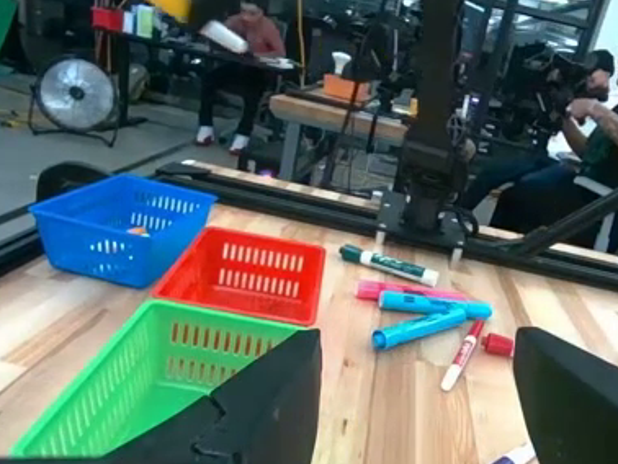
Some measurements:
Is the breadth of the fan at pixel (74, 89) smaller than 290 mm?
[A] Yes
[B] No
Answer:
[B]
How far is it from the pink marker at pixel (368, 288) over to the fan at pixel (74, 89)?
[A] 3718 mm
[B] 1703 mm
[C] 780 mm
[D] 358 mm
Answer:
[A]
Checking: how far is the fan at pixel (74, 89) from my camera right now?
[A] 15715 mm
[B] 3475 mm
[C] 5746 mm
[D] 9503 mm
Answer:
[B]
